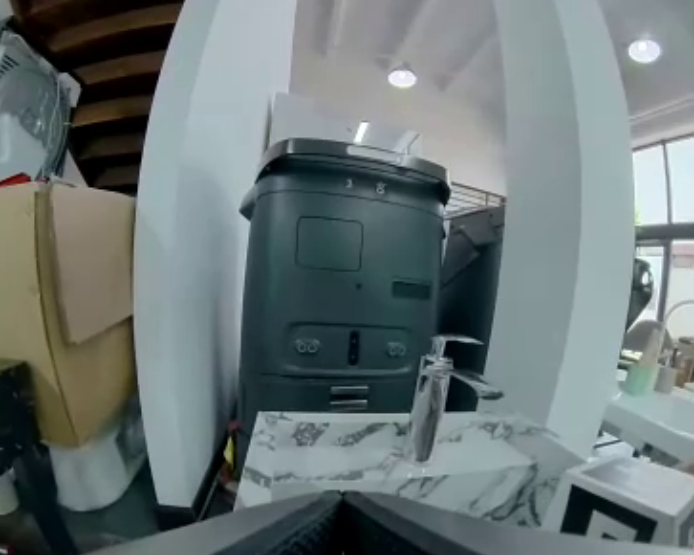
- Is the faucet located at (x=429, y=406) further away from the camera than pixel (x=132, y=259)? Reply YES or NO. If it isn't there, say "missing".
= NO
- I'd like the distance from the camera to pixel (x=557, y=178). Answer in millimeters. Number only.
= 535
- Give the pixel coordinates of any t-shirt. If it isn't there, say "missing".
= missing
